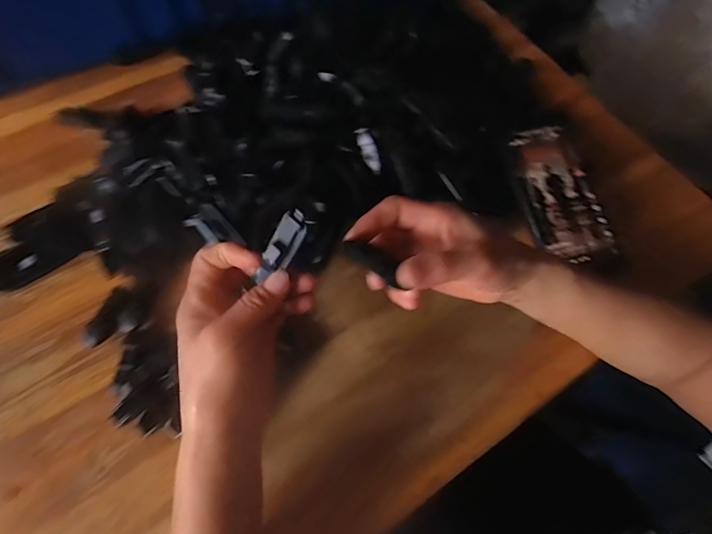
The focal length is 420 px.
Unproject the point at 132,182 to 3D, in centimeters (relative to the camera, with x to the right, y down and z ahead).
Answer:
(-20.4, -7.7, 38.2)

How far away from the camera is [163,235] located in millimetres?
380

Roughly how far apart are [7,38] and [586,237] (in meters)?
0.618

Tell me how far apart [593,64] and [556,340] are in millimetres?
754

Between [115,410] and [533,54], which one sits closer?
[115,410]

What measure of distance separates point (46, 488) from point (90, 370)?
3.41 inches

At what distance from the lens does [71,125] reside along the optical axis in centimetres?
43.8

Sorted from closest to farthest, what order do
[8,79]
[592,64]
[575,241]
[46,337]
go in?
[46,337] → [575,241] → [8,79] → [592,64]

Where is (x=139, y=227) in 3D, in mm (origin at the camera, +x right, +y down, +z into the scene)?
(-194, -36, 377)

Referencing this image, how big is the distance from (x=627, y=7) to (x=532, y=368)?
0.772m

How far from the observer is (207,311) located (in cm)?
26.2

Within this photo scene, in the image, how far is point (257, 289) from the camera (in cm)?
26.0

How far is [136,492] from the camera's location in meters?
0.315

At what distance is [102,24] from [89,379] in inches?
15.22

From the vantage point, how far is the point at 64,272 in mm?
379

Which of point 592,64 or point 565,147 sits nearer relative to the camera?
point 565,147

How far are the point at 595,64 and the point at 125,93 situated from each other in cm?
86.9

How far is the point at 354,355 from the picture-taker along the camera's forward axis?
362mm

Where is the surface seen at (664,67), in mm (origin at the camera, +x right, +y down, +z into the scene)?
(597, -386, 813)

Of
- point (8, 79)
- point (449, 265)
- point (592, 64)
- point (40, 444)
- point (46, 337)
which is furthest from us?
point (592, 64)

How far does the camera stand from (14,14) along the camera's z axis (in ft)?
1.383

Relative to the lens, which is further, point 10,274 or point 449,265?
point 10,274

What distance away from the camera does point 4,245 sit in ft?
1.254
